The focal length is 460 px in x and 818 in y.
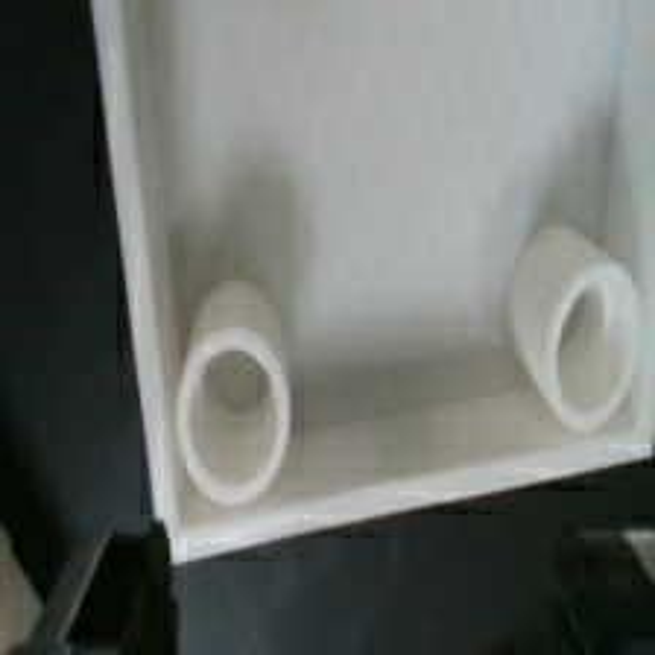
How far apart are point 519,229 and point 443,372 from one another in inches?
1.56

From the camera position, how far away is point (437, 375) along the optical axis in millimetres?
174

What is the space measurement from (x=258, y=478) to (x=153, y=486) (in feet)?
0.102

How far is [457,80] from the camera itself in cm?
15.3

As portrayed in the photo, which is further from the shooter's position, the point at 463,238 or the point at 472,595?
the point at 472,595

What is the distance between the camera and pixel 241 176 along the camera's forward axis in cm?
15.0

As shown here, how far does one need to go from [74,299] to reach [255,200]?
2.43 inches

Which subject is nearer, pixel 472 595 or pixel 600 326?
pixel 600 326

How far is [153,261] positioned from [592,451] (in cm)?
14.6

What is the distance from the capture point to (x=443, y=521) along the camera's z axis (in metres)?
0.189

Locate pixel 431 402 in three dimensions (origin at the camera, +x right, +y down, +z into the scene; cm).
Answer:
(3.8, 1.7, 17.6)

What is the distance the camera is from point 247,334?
13.4 cm

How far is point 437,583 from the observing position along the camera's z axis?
0.194 metres

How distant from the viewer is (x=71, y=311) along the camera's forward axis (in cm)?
15.2

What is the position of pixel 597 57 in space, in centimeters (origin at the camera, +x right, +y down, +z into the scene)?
(9.1, -5.1, 15.8)

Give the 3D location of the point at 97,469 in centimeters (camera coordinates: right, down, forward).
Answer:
(-8.2, 2.9, 16.3)

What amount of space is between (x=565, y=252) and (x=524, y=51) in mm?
40

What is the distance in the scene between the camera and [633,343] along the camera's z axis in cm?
15.2

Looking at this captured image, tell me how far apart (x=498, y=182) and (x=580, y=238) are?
1.16 inches

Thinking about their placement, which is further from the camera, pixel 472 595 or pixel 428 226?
pixel 472 595

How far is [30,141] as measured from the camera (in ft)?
0.461
